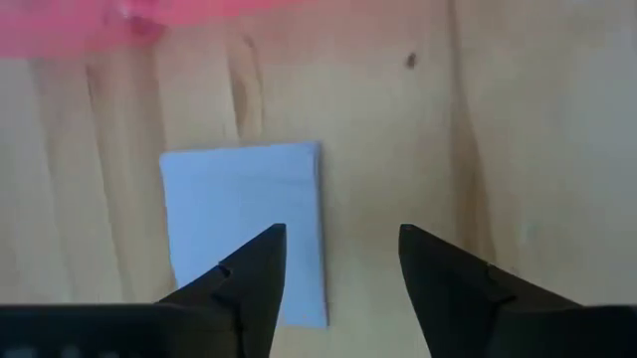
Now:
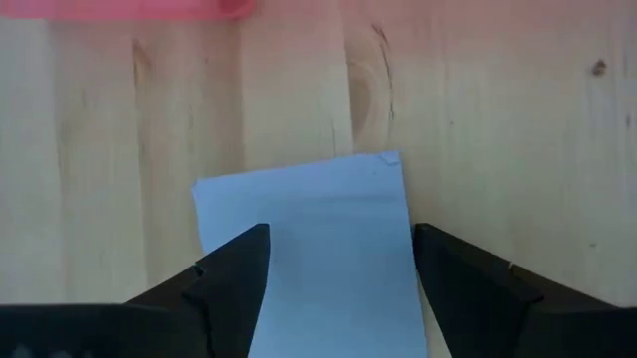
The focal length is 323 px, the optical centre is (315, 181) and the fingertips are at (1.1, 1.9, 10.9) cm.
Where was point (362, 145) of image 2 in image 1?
[245, 138]
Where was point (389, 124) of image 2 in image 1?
[262, 122]
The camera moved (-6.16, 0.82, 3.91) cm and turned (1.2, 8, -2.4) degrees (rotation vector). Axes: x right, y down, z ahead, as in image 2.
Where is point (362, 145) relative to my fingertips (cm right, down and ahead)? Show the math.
Match in image 1: (245, 138)
Lens distortion: small
With the camera's turn undone = (245, 138) rotated by (-1.2, -8, 2.4) degrees = (198, 139)
Parallax in x = 198 - 362 = -164 px
Pixels from centre = 198 - 315 = -117 px
Depth = (focal length · move right - pixels from centre · move ahead) / parallax = (323 · (-6.16) - (-117) · 3.91) / (-164) = (-1989.68 - (-457.47)) / (-164) = -1532.21 / (-164) = 9.3 cm
Right of the camera = (x - centre x) · depth / focal length = (362 - 315) · 9.3 / 323 = 1.4 cm
Down from the camera = (y - centre y) · depth / focal length = (145 - 181) · 9.3 / 323 = -1.0 cm
From the fingertips = (right, down, depth) - fingertips = (1.4, -1.0, 9.3) - (1.1, 1.9, 10.9) = (0.3, -2.9, -1.6) cm
Between the fingers? no
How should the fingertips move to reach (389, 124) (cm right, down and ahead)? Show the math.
Match in image 1: (262, 122)
Lens distortion: small
With the camera's turn undone = (262, 122) rotated by (-1.2, -8, 2.4) degrees = (217, 124)
Parallax in x = 217 - 389 = -172 px
Pixels from centre = 217 - 315 = -98 px
Depth = (focal length · move right - pixels from centre · move ahead) / parallax = (323 · (-6.16) - (-98) · 3.91) / (-172) = (-1989.68 - (-383.18)) / (-172) = -1606.5 / (-172) = 9.3 cm
Right of the camera = (x - centre x) · depth / focal length = (389 - 315) · 9.3 / 323 = 2.1 cm
Down from the camera = (y - centre y) · depth / focal length = (124 - 181) · 9.3 / 323 = -1.6 cm
From the fingertips = (right, down, depth) - fingertips = (2.1, -1.6, 9.3) - (1.1, 1.9, 10.9) = (1.0, -3.5, -1.6) cm
Between the fingers? no
